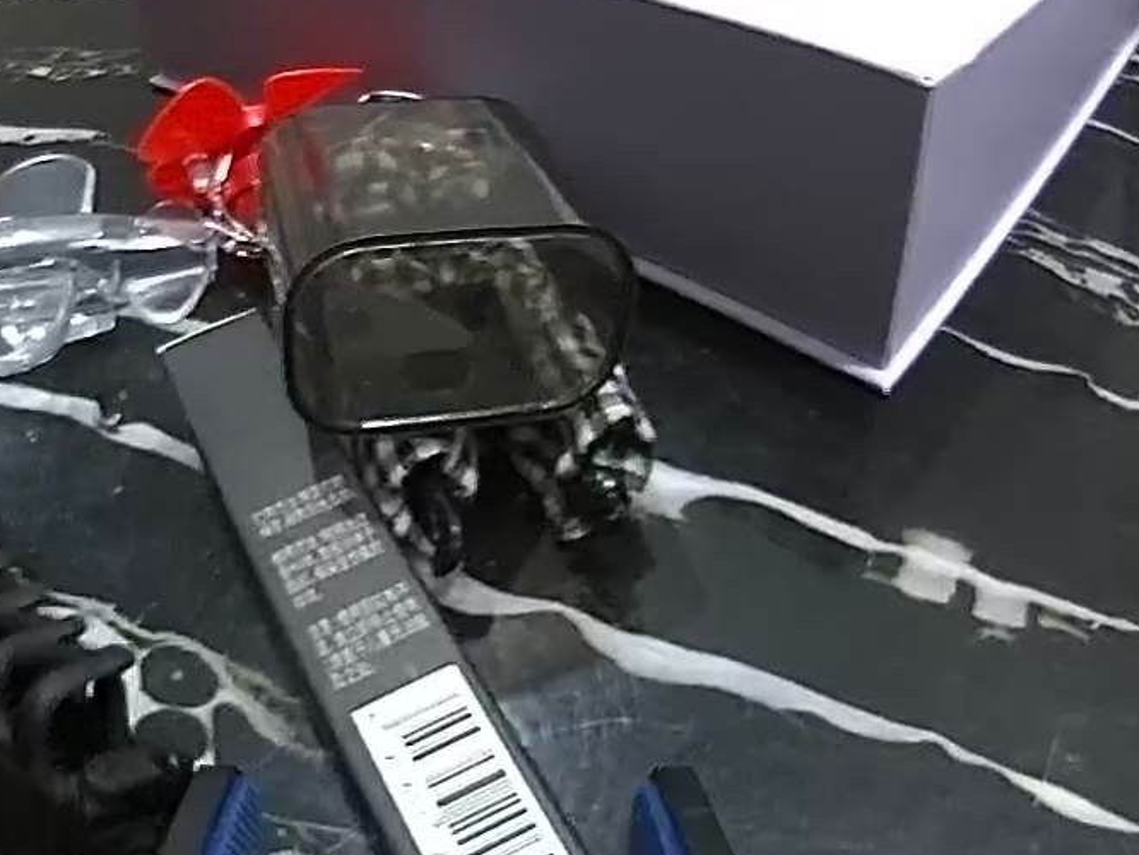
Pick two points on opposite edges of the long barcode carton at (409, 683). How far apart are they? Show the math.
Real span: about 1.7 cm
Endpoints: (329, 726), (461, 657)
Span in the image = sqrt((461 - 329)^2 + (726 - 657)^2) = 149 px
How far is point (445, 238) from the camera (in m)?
0.124
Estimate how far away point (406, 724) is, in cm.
11.4
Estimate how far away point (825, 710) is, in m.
0.135
